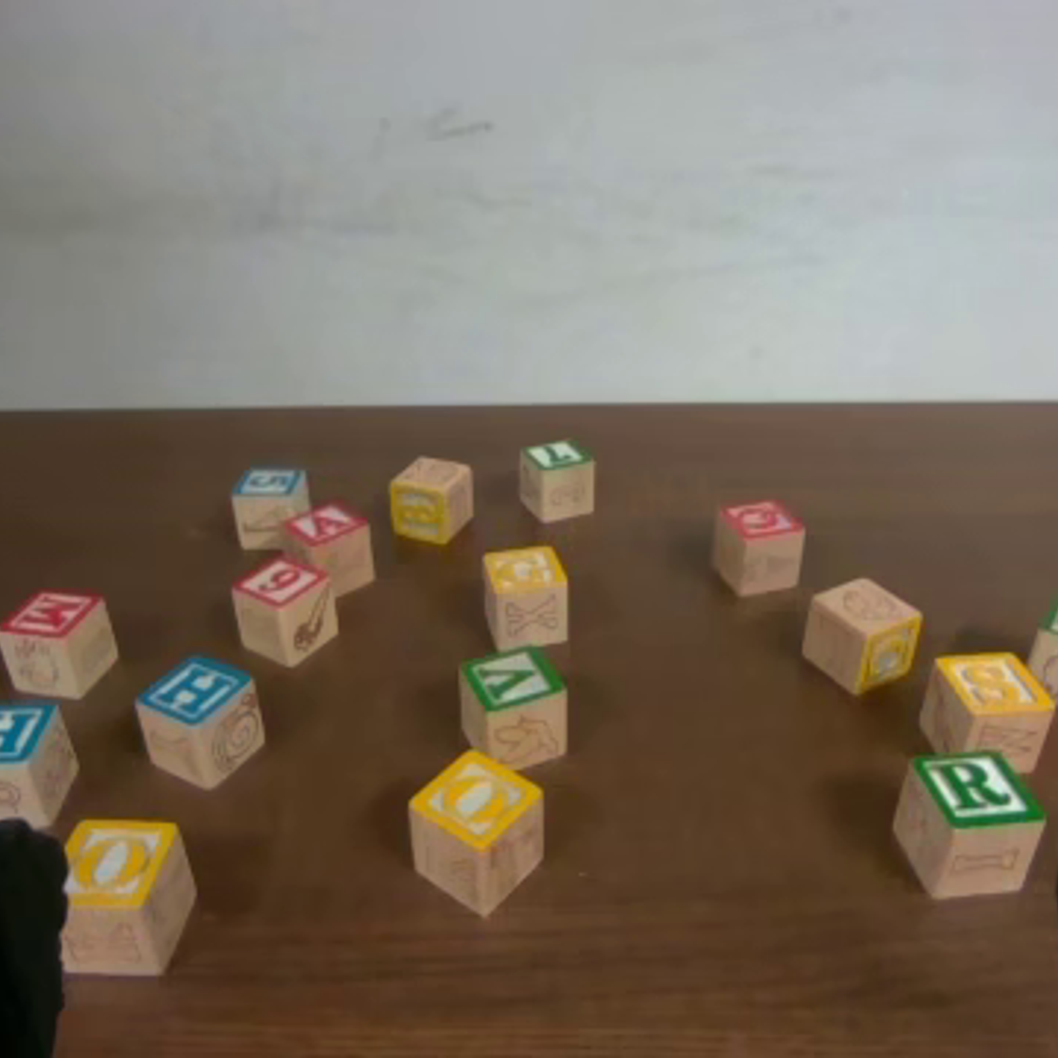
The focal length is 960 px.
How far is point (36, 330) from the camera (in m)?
0.605
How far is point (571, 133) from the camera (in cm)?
54.4
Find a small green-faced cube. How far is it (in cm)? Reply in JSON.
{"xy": [974, 821], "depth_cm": 28.2}
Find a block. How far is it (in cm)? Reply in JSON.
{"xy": [477, 809], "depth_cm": 28.8}
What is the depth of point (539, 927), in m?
0.288
